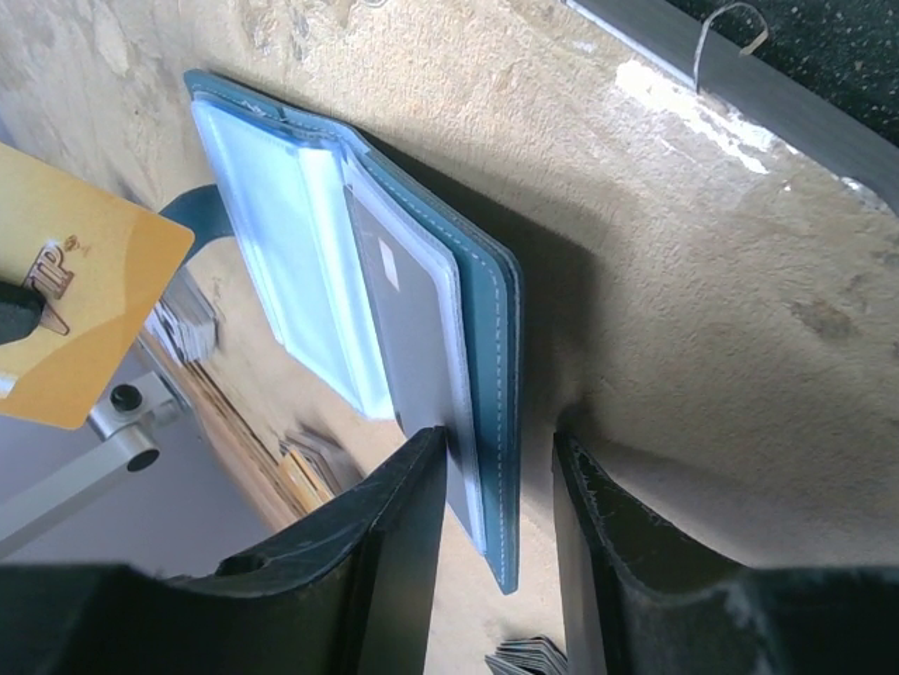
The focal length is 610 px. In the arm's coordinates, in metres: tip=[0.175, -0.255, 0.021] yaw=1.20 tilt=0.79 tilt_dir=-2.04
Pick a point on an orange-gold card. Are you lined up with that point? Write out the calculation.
Orange-gold card: at (35, 231)
Going straight down, the gripper lands at: (498, 441)
Gap right in the image ≈ -0.128 m
Gap up in the image ≈ 0.024 m
Image right, in the arm's axes = (cos(yaw), sin(yaw)) = (cos(1.20), sin(1.20)) = (0.362, 0.932)
Image up, in the arm's axes = (-sin(yaw), cos(yaw)) = (-0.932, 0.362)
Move = gap right × image right + gap up × image up = -0.128 × (0.362, 0.932) + 0.024 × (-0.932, 0.362) = (-0.069, -0.111) m
Goal = tip + move = (0.175, -0.255) + (-0.069, -0.111) = (0.106, -0.366) m
Distance to move = √((-0.069)² + (-0.111)²) = 0.131 m
Lined up (within 0.02 m)? 0.131 ≥ 0.02, so no
